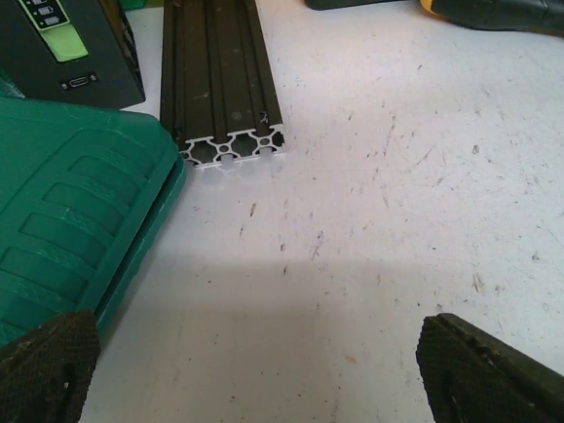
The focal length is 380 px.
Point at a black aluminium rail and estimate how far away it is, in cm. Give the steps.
Pixel: (220, 110)
Edge pixels: (162, 82), (268, 63)
Size in pixels = √((268 - 162)² + (82 - 63)²) = 108 px
Actual size ≈ 5.8 cm
Depth = focal length · actual size / size in pixels = 380 · 5.8 / 108 = 20.4 cm
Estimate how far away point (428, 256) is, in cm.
15.2
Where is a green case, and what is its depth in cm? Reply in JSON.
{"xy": [58, 192], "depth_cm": 13.1}
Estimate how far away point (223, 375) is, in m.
0.137
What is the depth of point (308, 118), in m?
0.202
